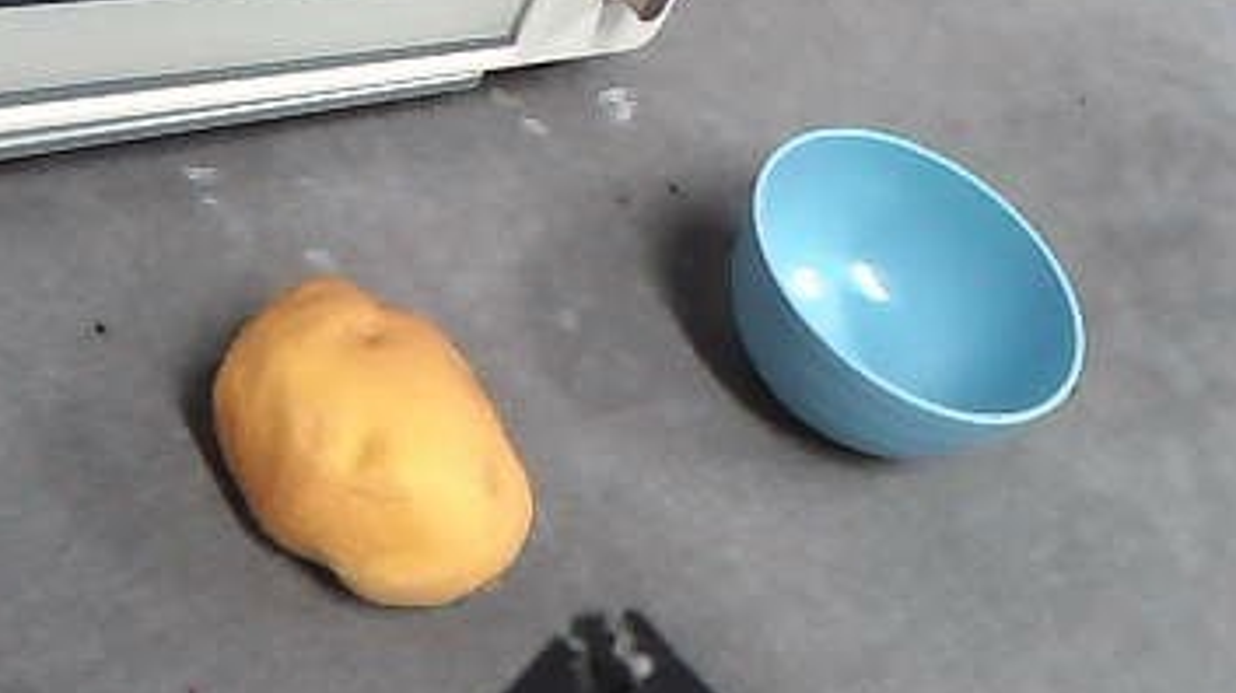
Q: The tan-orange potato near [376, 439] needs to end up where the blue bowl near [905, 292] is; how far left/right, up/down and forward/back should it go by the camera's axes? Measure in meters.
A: 0.163 m to the right; 0.042 m up; 0.168 m forward
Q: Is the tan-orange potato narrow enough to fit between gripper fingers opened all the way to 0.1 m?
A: yes
